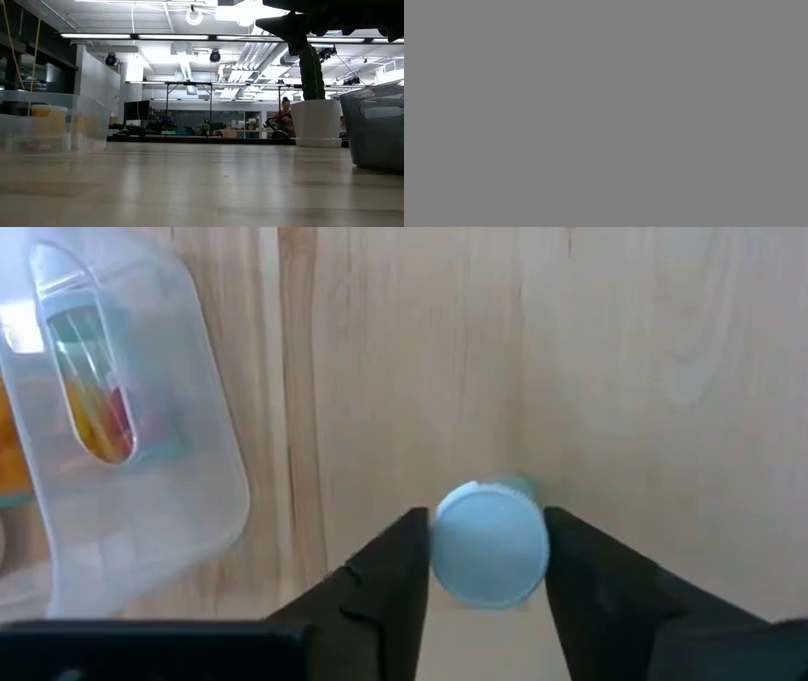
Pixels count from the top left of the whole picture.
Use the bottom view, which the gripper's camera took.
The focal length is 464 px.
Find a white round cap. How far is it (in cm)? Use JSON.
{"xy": [490, 544], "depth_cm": 9.3}
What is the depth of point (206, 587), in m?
0.182
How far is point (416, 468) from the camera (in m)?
0.166
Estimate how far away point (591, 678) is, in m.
0.077
